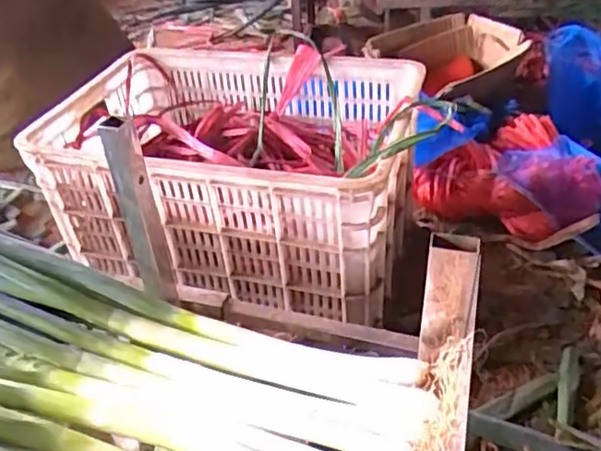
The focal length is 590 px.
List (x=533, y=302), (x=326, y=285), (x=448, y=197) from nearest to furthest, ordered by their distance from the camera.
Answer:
(x=326, y=285) → (x=533, y=302) → (x=448, y=197)

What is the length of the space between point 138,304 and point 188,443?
6.60 inches

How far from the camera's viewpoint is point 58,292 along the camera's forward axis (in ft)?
2.01

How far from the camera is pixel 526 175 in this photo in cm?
101.8

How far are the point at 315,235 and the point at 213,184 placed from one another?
14.0 cm

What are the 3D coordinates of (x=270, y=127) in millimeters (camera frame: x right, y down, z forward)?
(-47, -153, 932)

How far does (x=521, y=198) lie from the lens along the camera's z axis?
1.02 meters

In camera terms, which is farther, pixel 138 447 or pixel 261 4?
pixel 261 4

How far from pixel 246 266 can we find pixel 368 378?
287mm

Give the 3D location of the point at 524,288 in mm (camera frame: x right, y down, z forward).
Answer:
(359, 101, 955)

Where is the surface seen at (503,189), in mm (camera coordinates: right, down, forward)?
(350, -61, 1028)

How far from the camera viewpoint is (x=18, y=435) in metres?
0.51

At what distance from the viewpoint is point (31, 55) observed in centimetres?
123.5

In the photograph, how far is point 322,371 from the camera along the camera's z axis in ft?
1.91

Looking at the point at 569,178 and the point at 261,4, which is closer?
the point at 569,178

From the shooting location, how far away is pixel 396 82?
0.91 meters

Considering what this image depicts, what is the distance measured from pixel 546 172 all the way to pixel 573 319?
0.26m

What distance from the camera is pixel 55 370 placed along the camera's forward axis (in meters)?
0.58

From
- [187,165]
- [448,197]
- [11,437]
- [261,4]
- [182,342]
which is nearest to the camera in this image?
[11,437]

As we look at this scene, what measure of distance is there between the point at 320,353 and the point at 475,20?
3.370 feet

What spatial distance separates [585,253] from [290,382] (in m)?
0.64

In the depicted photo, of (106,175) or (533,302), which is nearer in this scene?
(106,175)

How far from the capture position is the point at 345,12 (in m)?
1.80
